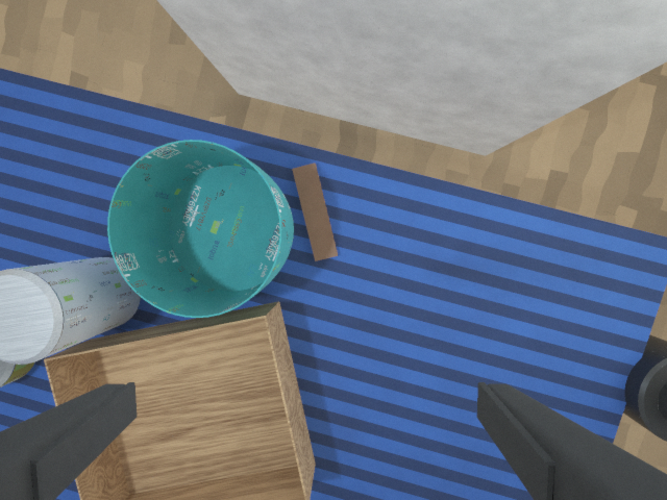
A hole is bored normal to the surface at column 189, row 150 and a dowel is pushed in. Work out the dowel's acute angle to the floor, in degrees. 1 deg
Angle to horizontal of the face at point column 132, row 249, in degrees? 89 deg
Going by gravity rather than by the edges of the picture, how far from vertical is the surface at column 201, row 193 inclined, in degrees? 90 deg
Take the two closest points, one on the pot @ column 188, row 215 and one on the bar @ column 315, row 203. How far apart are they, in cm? 1.1 centimetres
